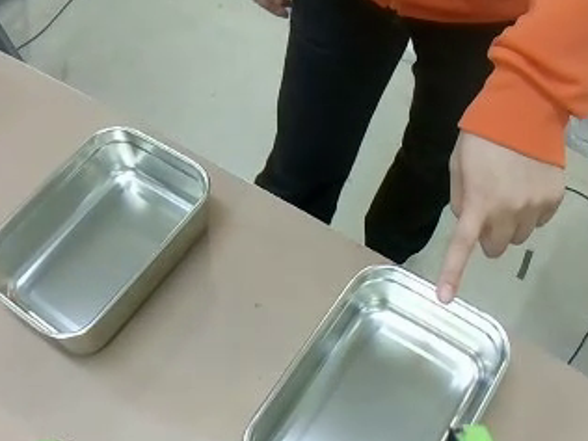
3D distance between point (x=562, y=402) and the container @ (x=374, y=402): 0.151m
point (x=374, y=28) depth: 0.914m
